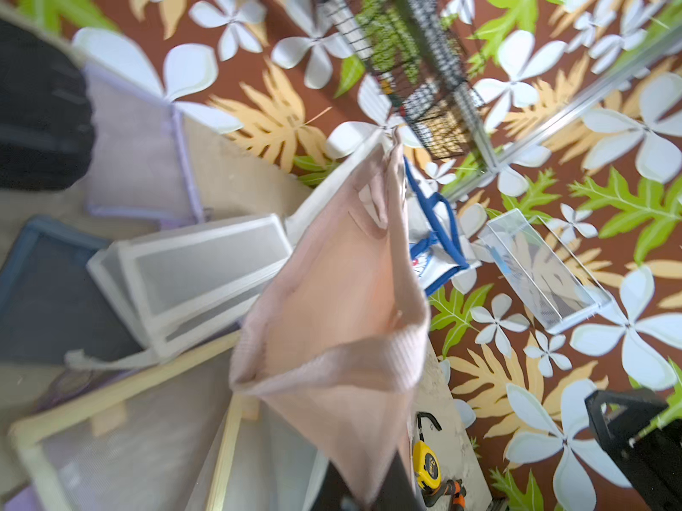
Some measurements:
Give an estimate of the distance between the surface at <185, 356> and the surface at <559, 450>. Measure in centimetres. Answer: 78.1 centimetres
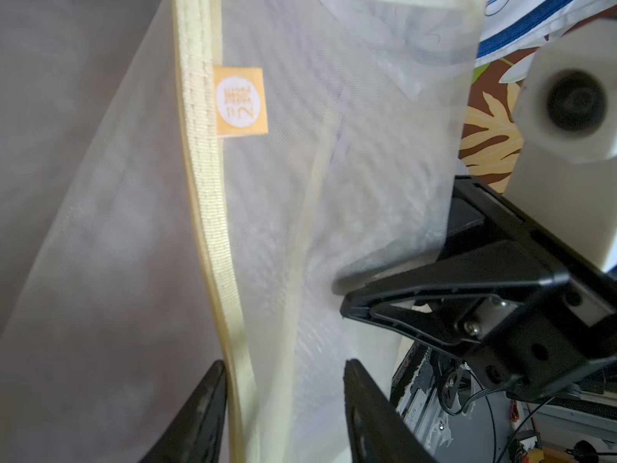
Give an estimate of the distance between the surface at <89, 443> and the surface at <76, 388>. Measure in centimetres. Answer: 2.1 centimetres
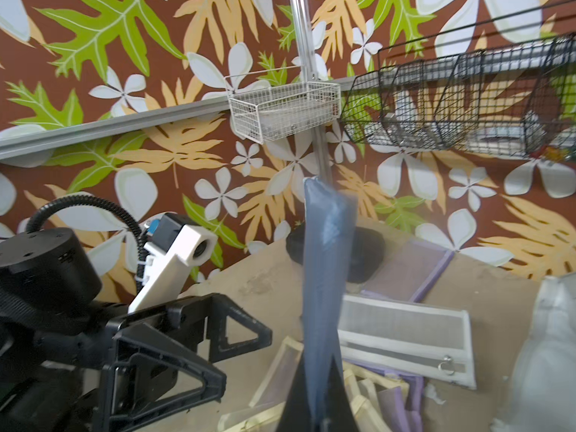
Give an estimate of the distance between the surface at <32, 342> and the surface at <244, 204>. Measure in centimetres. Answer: 56.4 centimetres
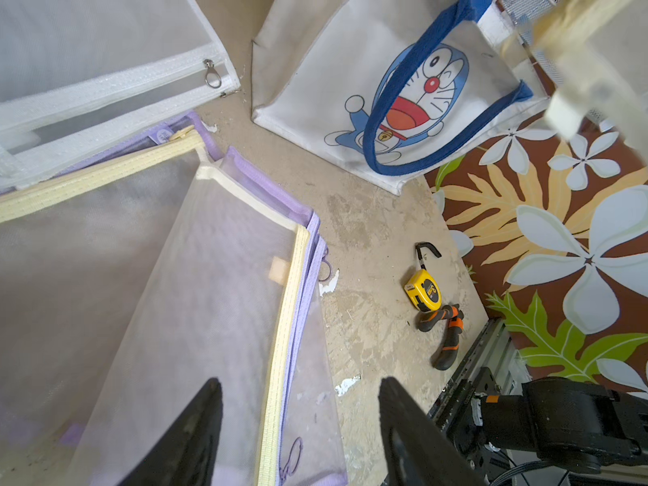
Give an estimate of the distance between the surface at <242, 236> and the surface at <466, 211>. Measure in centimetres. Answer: 62.8 centimetres
